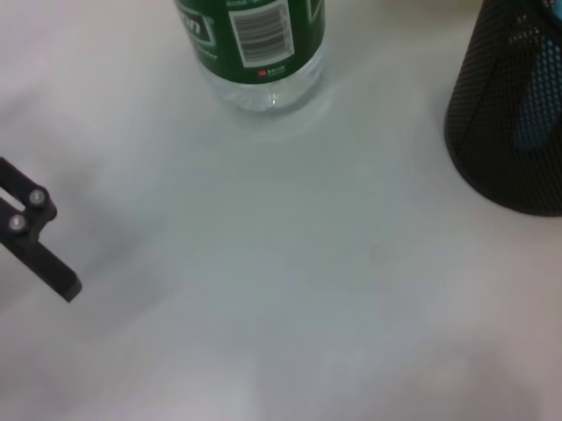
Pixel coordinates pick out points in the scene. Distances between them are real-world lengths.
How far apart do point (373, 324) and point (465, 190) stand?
0.070m

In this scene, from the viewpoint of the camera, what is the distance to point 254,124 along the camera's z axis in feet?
0.820

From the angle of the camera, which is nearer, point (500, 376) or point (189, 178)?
point (500, 376)

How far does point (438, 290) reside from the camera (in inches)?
8.37

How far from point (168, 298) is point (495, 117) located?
5.70 inches

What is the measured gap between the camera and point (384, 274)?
0.712 feet

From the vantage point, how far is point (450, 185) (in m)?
0.228

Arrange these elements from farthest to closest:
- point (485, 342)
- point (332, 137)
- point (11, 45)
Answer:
point (11, 45), point (332, 137), point (485, 342)

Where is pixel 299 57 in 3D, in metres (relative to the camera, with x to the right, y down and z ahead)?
(0.005, -0.063, 0.216)

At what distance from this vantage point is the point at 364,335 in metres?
0.209

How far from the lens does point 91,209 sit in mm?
242

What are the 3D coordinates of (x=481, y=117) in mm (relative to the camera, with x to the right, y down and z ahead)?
(70, -34, 192)

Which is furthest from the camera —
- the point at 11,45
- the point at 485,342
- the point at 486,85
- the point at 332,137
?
the point at 11,45

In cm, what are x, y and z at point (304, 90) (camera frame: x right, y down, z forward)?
(0.8, -5.6, 24.7)

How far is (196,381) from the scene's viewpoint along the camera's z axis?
8.26 inches

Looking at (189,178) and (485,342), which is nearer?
(485,342)

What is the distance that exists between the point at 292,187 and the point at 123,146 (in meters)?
0.084

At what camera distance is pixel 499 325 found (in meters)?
0.205

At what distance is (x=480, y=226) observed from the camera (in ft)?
0.722

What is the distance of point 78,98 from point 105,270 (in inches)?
3.63

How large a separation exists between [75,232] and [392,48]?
0.558 feet

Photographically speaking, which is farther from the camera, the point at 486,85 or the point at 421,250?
the point at 421,250
